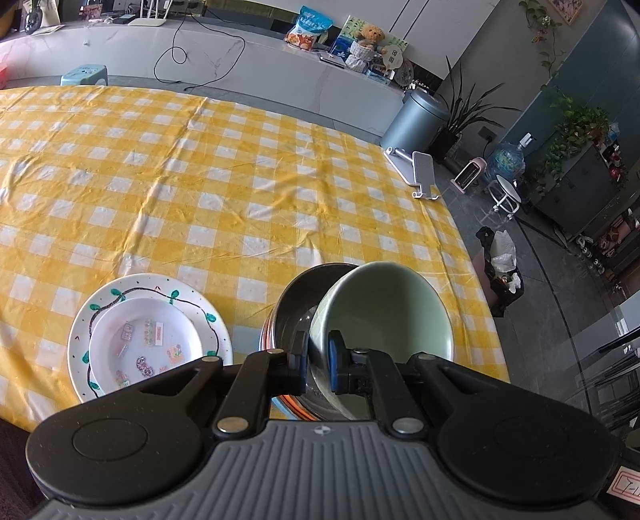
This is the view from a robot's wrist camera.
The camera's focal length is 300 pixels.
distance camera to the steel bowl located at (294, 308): 198 millimeters
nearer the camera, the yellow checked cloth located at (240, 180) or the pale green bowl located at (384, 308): The pale green bowl
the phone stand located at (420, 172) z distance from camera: 526 millimeters
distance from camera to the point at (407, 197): 519 millimeters
